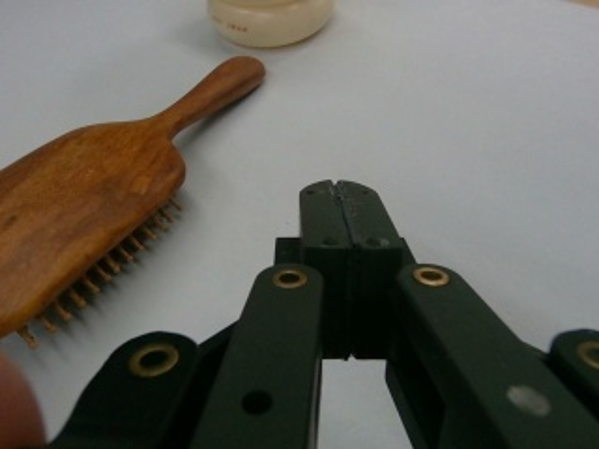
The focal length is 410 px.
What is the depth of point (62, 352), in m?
0.184
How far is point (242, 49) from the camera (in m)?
0.322
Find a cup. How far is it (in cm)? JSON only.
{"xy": [272, 21], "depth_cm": 29.6}
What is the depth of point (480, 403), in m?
0.050
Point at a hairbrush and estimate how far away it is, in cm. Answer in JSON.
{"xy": [51, 225], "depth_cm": 18.3}
